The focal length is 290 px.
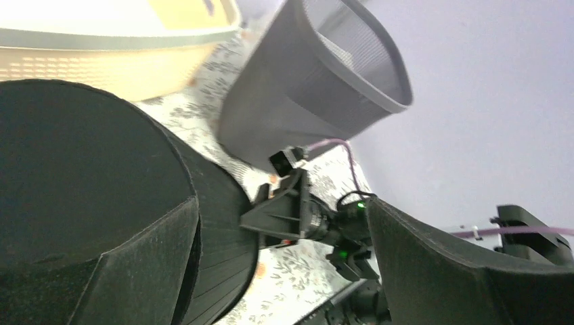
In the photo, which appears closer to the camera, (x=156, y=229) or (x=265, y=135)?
(x=156, y=229)

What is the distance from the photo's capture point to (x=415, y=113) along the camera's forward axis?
0.814m

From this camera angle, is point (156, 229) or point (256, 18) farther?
point (256, 18)

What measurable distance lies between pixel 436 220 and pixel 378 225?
0.793 m

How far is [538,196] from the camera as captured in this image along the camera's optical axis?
25.63 inches

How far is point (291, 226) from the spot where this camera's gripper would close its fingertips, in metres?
0.226

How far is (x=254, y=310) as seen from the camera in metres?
0.506

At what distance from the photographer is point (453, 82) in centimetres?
73.7

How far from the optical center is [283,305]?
54.5 cm

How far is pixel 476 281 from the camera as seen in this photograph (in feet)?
0.212

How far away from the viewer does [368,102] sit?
393 millimetres

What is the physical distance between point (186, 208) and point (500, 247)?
399 mm

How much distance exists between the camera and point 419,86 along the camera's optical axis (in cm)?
79.6

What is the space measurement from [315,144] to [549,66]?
0.549 meters

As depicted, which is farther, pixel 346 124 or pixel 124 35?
pixel 346 124

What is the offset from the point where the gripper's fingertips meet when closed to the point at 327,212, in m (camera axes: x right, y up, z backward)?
(0.062, -0.052, -0.291)

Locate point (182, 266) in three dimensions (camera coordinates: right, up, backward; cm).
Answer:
(-4.6, -4.4, -12.6)

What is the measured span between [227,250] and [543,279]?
25.6 cm

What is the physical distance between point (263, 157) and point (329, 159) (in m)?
0.291

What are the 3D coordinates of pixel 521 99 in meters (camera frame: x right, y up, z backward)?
(0.524, 0.148, -0.647)

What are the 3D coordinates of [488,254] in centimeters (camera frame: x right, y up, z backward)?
(5.4, -2.4, -7.8)

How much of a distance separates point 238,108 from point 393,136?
1.712ft

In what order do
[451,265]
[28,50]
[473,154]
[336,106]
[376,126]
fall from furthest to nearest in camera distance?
[376,126]
[473,154]
[336,106]
[28,50]
[451,265]

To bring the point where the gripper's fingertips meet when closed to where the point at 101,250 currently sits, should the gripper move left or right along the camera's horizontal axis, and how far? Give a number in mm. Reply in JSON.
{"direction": "left", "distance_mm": 50}

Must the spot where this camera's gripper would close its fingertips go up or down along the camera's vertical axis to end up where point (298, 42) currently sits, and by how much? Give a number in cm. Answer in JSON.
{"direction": "up", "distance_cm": 19.0}

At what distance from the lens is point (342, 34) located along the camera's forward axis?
0.554 m

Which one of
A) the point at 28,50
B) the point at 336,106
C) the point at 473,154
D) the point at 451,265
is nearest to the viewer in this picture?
the point at 451,265
